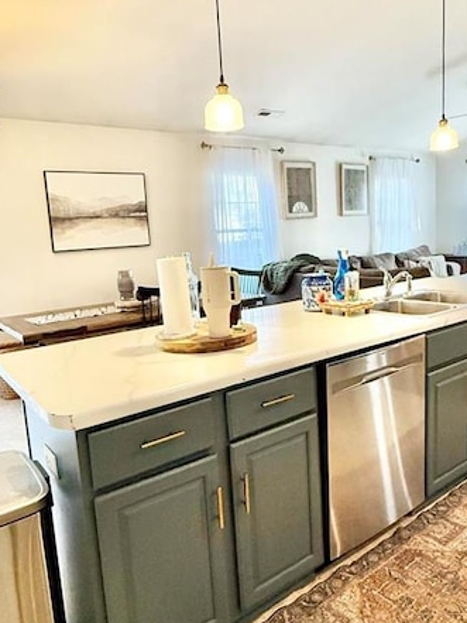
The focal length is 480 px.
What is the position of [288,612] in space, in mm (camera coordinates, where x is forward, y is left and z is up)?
(1694, -198, -1052)

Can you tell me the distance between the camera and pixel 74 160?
15.4ft

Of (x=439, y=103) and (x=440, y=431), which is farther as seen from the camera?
(x=439, y=103)

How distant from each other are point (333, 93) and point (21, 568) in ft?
16.8

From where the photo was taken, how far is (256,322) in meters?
2.15

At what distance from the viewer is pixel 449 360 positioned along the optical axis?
7.01 feet

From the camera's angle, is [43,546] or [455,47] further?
[455,47]

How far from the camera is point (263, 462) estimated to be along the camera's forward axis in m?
1.56

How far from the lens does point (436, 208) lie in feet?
27.5

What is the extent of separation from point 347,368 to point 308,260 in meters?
4.09

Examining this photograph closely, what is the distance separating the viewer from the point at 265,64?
419 centimetres

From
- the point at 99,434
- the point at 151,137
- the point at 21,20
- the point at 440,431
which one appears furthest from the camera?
the point at 151,137

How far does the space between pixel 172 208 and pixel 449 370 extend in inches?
154

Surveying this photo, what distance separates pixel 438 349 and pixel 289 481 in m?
0.92

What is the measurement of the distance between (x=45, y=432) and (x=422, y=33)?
179 inches

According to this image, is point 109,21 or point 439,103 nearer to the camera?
point 109,21

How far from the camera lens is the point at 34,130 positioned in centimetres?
446

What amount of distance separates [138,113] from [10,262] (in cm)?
187

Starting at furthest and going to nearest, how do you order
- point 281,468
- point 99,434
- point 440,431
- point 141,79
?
point 141,79
point 440,431
point 281,468
point 99,434

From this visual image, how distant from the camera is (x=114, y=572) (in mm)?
1302

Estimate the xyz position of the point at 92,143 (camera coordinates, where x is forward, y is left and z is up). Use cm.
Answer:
(479, 138, 166)

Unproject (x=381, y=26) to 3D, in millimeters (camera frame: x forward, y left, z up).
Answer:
(3946, -1250, 2387)

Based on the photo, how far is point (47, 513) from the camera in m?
1.34
